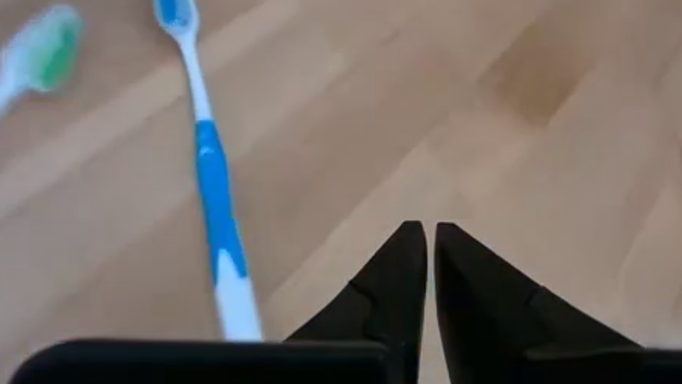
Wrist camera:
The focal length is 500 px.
how far is the blue toothbrush at [202, 159] in front of gripper along the direction its pointing
around 7.6 centimeters

L/R offset to the blue toothbrush at [202, 159] from the tips?
left 7.6 centimeters

